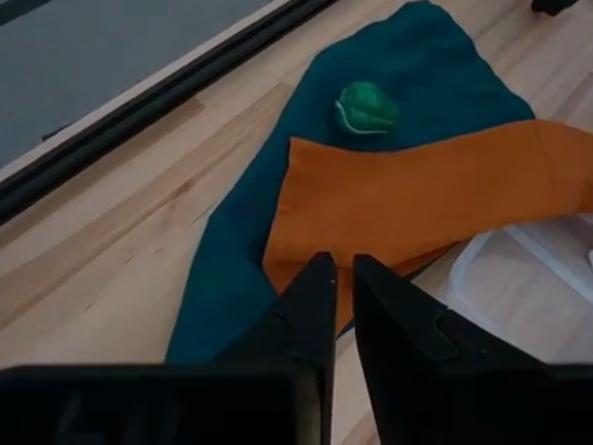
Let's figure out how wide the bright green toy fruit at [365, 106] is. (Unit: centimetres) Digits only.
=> 5.5
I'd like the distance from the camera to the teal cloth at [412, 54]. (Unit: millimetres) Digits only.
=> 467
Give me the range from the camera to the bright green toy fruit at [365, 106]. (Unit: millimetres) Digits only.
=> 389
